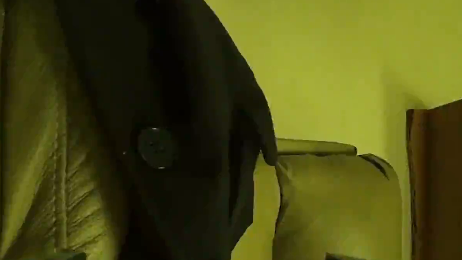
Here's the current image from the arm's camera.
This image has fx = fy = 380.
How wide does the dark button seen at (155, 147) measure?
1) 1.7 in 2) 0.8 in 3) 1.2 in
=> 2
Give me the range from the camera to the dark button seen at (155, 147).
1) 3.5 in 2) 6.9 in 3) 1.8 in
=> 2
